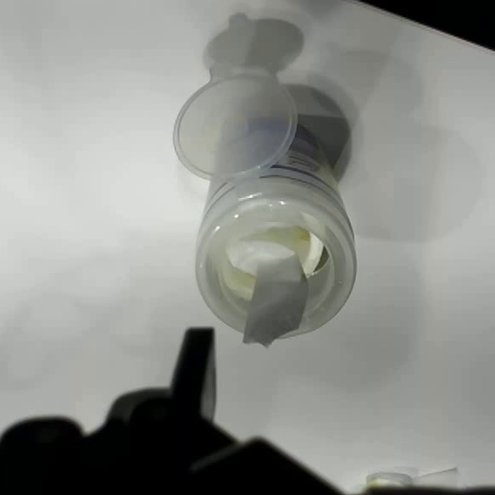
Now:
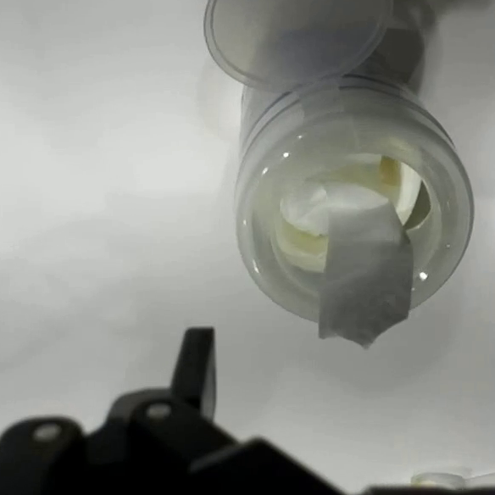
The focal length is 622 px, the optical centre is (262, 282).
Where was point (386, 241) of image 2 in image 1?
[292, 280]
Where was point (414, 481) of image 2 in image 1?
[369, 480]
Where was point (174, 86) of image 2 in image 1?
[160, 161]
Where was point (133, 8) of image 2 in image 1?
[128, 105]
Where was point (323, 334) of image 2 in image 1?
[246, 341]
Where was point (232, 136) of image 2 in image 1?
[206, 198]
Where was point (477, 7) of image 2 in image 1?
[389, 101]
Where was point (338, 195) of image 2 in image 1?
[262, 249]
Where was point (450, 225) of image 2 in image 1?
[340, 268]
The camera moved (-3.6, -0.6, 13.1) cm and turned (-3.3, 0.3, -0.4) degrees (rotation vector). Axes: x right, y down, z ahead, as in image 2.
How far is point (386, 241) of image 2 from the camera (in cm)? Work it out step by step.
Match in image 1: (292, 280)
Lens distortion: small
Without the rotation = (292, 280) rotated by (3.3, -0.3, 0.4) degrees = (289, 244)
Parallax in x = 289 - 386 = -97 px
Pixels from centre = 289 - 262 = 27 px
Depth = (focal length · move right - pixels from centre · move ahead) / parallax = (622 · (-3.6) - 27 · 13.1) / (-97) = (-2239.2 - 353.7) / (-97) = -2592.9 / (-97) = 26.7 cm
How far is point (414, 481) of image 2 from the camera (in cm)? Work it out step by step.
Match in image 1: (369, 480)
Lens distortion: small
Without the rotation = (369, 480) rotated by (3.3, -0.3, 0.4) degrees = (363, 442)
Parallax in x = 363 - 414 = -51 px
Pixels from centre = 363 - 262 = 101 px
Depth = (focal length · move right - pixels from centre · move ahead) / parallax = (622 · (-3.6) - 101 · 13.1) / (-51) = (-2239.2 - 1323.1) / (-51) = -3562.3 / (-51) = 69.8 cm
